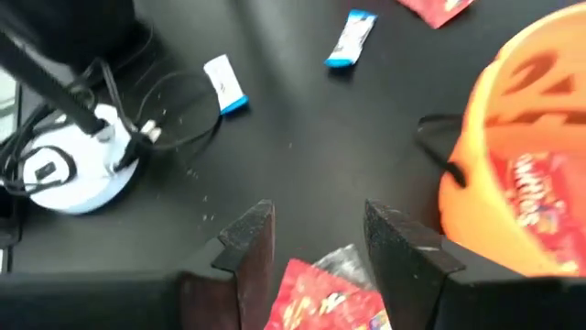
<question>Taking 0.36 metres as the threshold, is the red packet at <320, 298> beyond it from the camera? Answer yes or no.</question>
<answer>No</answer>
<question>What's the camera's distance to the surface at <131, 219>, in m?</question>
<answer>I'd say 0.310 metres.</answer>
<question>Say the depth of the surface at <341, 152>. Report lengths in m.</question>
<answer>Its depth is about 0.299 metres.</answer>
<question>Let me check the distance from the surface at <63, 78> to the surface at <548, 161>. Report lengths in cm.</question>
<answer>Roughly 57.0 centimetres.</answer>
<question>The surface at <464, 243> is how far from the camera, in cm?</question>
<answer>I'd say 19.8 centimetres.</answer>
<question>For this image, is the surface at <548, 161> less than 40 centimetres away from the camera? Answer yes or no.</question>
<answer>Yes</answer>
